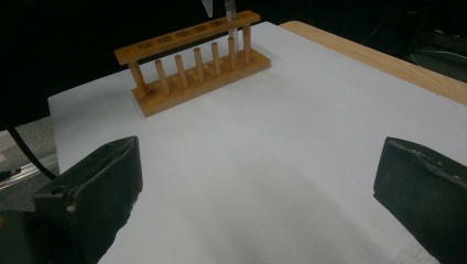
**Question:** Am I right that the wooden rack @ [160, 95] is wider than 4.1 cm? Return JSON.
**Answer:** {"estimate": true}

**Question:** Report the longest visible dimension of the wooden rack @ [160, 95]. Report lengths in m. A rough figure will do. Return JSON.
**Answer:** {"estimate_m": 0.20}

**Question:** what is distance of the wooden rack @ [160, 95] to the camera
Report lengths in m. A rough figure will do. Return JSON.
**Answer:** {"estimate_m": 0.38}

